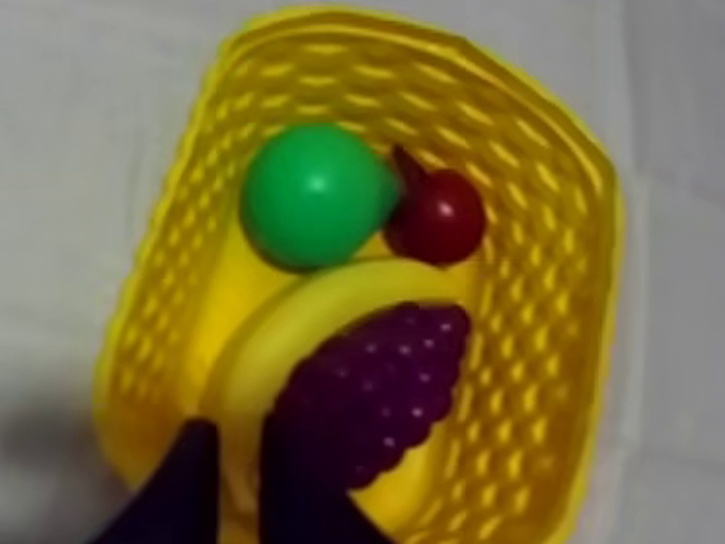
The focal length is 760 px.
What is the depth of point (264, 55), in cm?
30.1
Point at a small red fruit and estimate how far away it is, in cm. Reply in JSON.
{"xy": [435, 221], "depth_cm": 34.6}
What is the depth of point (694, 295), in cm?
40.6
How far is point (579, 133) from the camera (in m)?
0.30
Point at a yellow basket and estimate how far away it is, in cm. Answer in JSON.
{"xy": [363, 71], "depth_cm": 32.4}
